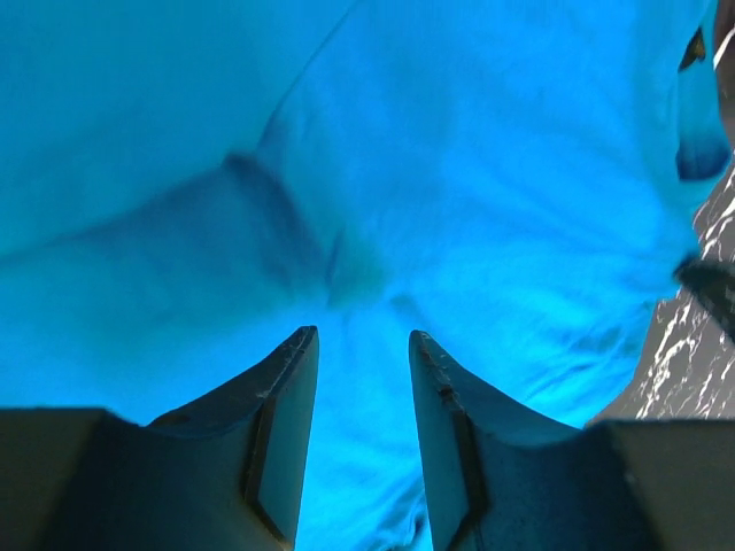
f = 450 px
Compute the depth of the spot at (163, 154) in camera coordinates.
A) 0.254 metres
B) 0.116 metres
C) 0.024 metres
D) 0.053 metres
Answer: B)
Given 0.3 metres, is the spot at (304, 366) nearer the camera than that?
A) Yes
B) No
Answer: A)
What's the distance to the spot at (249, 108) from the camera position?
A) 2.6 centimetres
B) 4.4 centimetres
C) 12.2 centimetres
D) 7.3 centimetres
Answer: C)
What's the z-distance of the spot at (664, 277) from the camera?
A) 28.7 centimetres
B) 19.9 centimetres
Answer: B)
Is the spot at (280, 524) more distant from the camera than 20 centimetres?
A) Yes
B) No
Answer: B)
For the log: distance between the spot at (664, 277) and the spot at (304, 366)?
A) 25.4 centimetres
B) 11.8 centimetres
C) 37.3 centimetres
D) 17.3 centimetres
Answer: D)
